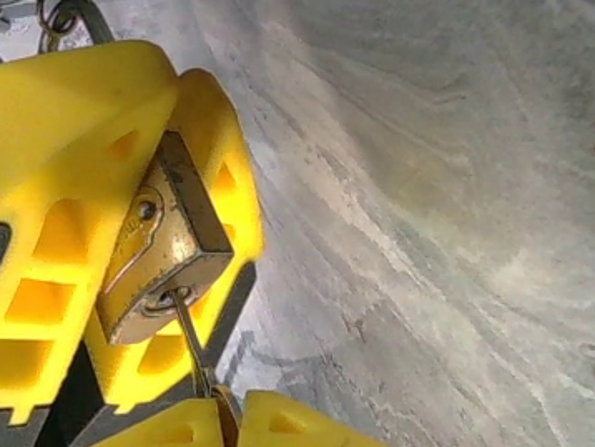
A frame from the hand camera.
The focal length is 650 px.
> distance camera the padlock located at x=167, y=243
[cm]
About 9 cm.
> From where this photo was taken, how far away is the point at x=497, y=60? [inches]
Depth: 3 in.
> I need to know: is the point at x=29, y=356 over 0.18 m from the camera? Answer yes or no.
no
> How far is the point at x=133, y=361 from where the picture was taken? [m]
Roughly 0.11 m.
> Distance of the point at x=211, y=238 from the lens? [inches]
Close to 4 in.
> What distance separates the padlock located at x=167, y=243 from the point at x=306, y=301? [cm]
About 7 cm apart.
